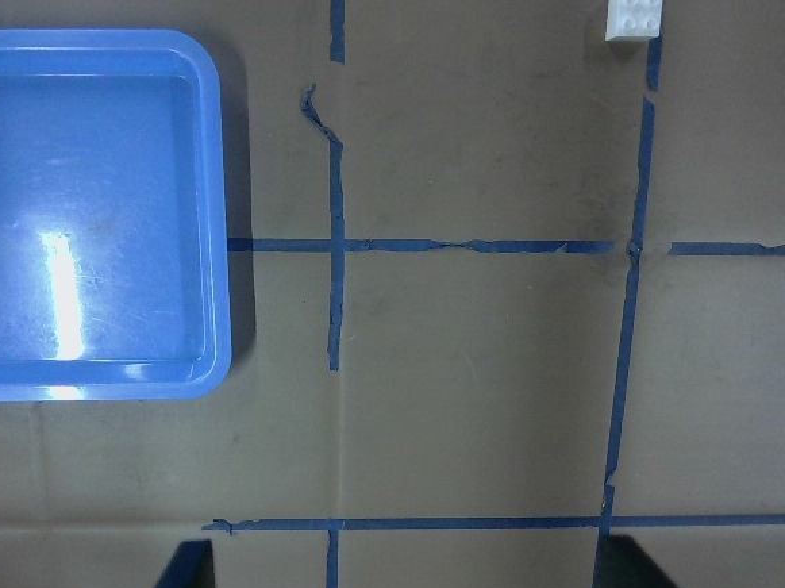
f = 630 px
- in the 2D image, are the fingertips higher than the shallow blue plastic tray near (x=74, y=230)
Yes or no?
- no
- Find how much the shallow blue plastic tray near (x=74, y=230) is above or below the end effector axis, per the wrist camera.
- up by 94 millimetres
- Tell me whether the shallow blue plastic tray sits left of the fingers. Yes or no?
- yes
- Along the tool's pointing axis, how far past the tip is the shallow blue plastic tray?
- 335 millimetres
